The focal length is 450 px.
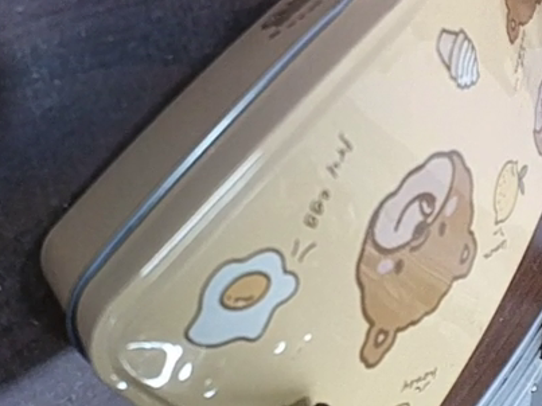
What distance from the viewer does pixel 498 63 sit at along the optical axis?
115mm

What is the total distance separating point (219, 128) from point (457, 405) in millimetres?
273

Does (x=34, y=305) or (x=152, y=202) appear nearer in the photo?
(x=152, y=202)

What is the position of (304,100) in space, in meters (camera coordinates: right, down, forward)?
(0.006, -0.018, 0.077)

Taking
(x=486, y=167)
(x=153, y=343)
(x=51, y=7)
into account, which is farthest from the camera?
(x=486, y=167)

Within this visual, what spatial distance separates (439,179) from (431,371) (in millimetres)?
58

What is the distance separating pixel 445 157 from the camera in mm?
106

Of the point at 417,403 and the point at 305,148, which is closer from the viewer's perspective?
the point at 305,148

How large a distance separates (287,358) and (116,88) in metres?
0.076

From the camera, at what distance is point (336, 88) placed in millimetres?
80

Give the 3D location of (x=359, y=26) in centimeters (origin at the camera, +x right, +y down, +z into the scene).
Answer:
(1.8, -3.5, 8.4)

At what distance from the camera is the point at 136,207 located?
7.5cm

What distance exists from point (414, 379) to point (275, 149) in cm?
8.3

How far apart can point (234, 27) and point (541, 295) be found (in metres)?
0.341

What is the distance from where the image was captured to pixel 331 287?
90 mm

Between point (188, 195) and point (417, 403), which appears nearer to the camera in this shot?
point (188, 195)

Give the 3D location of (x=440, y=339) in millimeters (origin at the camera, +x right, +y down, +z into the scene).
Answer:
(50, 40, 123)

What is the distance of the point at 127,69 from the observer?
108 mm

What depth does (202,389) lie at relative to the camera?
0.247ft

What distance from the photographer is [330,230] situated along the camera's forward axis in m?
0.086

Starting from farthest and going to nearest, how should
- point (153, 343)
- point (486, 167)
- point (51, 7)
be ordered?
1. point (486, 167)
2. point (51, 7)
3. point (153, 343)

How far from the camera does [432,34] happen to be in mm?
94

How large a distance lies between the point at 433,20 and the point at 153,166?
69 mm
